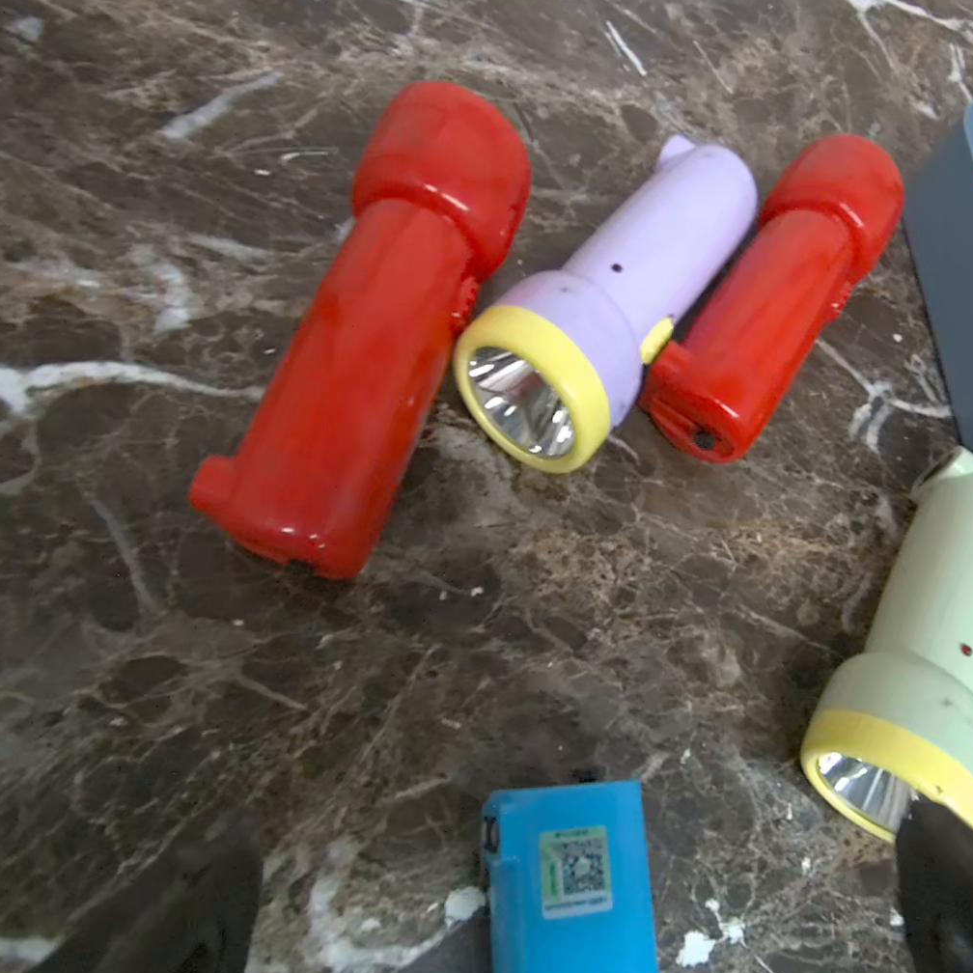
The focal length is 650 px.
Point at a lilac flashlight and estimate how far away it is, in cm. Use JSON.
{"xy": [555, 349], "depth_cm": 15.7}
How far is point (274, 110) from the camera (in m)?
0.202
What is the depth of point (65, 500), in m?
0.152
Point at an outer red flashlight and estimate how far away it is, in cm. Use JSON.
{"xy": [304, 490], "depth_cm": 14.1}
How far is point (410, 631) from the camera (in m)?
0.170
